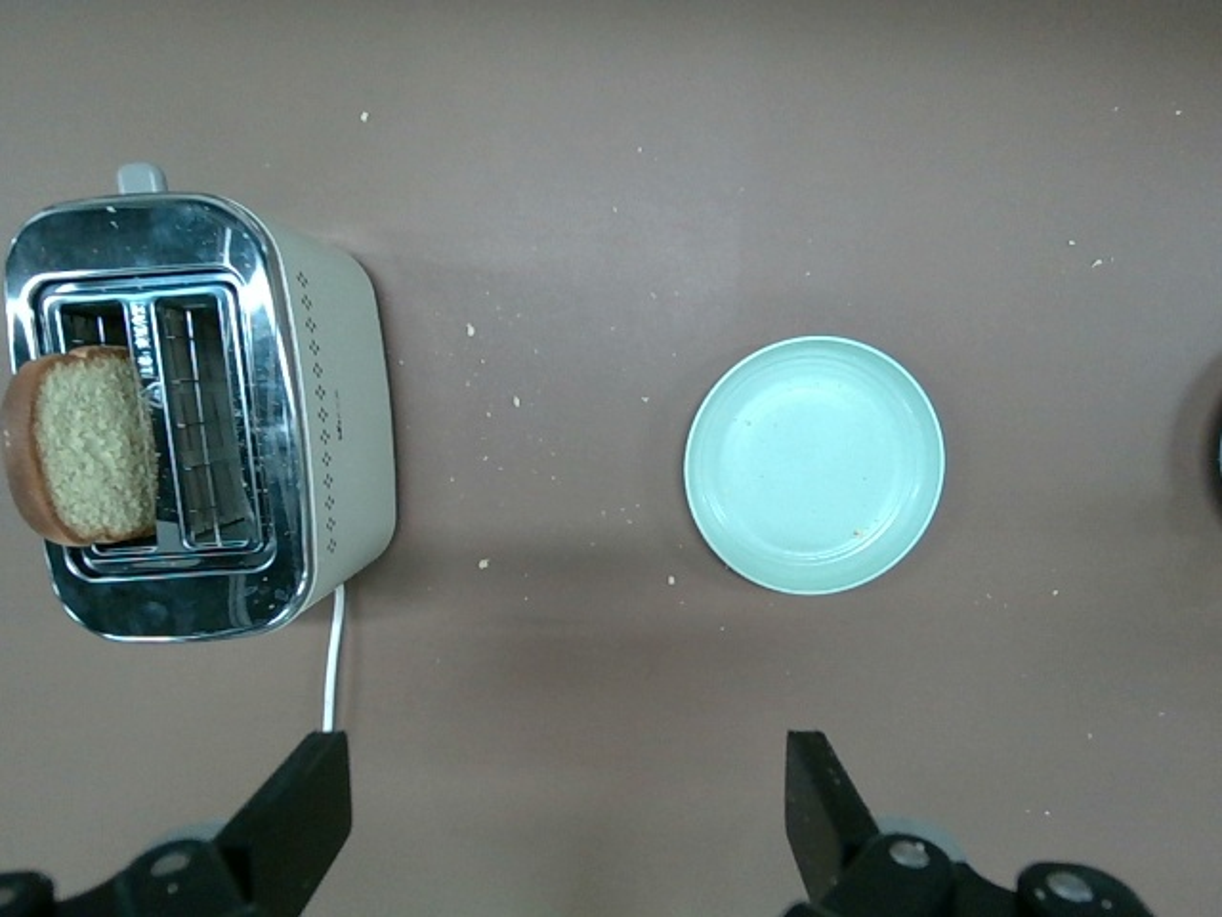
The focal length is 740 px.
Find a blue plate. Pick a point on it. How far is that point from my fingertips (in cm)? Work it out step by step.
Where the fingertips would meet: pixel (570, 746), depth ~ 16.4 cm
Blue plate: pixel (816, 453), depth ~ 57.3 cm
Ahead = object depth - fingertip depth = 57.3 - 16.4 = 40.9 cm
Right of the fingertips ~ 16.4 cm
Down from the fingertips ~ -7.2 cm
Straight-line distance = sqrt(ahead**2 + right**2 + down**2) = sqrt(40.9**2 + 16.4**2 + (-7.2)**2) = 44.6 cm
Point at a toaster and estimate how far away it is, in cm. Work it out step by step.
Position in the image: (243, 319)
Edges: (174, 193), (237, 634)
Span in pixels = sqrt((237 - 174)**2 + (634 - 193)**2) = 445 px
True span ~ 24.0 cm
Distance = focal length * true span / span in pixels = 740 * 24.0 / 445 = 39.9 cm
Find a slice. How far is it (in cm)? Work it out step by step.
Position in the image: (79, 428)
Edges: (65, 353), (92, 540)
Span in pixels = sqrt((92 - 65)**2 + (540 - 353)**2) = 189 px
True span ~ 9.7 cm
Distance = focal length * true span / span in pixels = 740 * 9.7 / 189 = 38.0 cm
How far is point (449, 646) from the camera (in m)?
0.601
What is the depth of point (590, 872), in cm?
62.5
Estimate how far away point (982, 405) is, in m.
0.575
